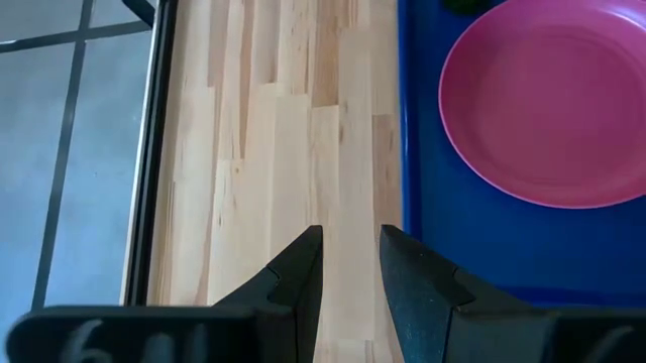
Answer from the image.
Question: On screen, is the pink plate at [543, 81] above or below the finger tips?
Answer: The pink plate at [543, 81] appears above the finger tips in the picture.

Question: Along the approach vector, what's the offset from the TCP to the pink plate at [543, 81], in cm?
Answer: 31.2 centimetres in the pointing direction.

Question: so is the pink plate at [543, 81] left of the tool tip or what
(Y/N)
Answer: N

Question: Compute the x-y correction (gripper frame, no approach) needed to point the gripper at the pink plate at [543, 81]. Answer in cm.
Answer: You'd move 25.0 centimetres right and 4.0 centimetres up.

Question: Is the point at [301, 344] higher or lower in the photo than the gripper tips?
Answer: In the photo, the point at [301, 344] appears lower than the gripper tips.

